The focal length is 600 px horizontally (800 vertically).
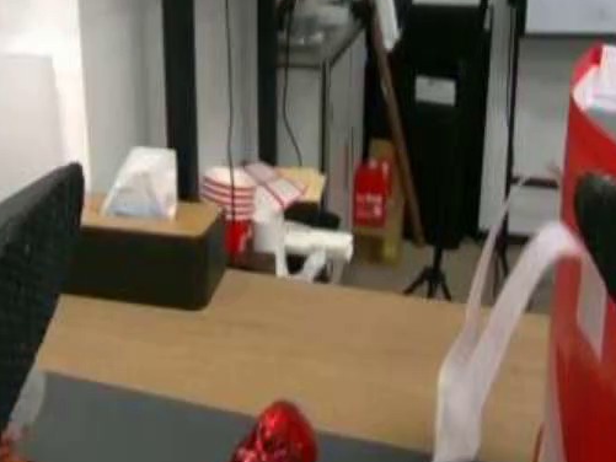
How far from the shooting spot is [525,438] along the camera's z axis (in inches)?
23.49

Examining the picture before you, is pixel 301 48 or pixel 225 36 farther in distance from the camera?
pixel 301 48

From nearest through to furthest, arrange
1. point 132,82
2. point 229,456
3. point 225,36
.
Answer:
point 229,456
point 132,82
point 225,36

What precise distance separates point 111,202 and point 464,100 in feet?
6.864

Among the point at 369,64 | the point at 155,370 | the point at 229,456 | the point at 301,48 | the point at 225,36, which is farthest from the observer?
the point at 369,64

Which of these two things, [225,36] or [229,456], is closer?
[229,456]

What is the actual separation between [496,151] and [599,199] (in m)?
2.742

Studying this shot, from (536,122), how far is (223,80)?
6.118 feet

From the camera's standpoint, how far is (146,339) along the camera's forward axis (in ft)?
2.342

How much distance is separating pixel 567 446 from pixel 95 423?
1.482ft

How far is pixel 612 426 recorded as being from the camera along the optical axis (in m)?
0.242

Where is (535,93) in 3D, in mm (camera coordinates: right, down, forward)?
(983, -449, 2607)

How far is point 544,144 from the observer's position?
266.9cm

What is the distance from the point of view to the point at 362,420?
61.1cm

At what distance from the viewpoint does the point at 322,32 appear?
1.939 metres

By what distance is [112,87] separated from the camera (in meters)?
0.889

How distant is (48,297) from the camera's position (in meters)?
0.104

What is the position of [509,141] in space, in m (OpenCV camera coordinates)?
(0.863, -0.290, 2.593)

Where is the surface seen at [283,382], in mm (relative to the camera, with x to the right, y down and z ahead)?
(-28, 122, 658)

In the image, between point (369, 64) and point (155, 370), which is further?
point (369, 64)

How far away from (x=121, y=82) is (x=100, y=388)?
16.28 inches

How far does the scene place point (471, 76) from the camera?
257.5 centimetres

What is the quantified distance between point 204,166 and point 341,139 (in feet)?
3.670
